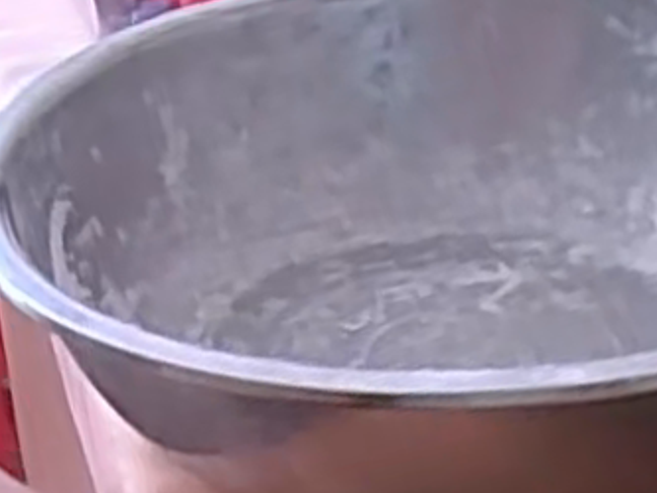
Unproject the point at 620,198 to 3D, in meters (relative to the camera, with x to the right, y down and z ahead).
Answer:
(0.129, -0.021, 0.633)

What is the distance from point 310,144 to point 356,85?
3.5 cm

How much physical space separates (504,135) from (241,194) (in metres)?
0.126

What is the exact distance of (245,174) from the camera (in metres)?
0.648

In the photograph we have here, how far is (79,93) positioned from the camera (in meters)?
0.575

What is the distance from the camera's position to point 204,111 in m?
0.638

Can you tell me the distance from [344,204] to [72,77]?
0.152 meters

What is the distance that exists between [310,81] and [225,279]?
0.107 m

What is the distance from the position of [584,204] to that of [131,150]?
20.7 centimetres

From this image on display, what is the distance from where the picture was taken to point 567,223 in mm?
643

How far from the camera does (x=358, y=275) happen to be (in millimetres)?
624

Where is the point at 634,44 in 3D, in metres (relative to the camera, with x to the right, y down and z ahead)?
(0.133, -0.088, 0.628)

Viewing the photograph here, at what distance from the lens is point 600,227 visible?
25.05 inches

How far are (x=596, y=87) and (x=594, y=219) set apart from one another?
6.0cm

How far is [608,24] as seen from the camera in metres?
0.631

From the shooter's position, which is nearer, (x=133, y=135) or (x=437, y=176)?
(x=133, y=135)

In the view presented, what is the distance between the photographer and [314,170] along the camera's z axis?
25.98 inches

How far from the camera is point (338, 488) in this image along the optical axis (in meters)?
0.444

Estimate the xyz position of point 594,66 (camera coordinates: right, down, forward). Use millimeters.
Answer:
(119, -81, 641)
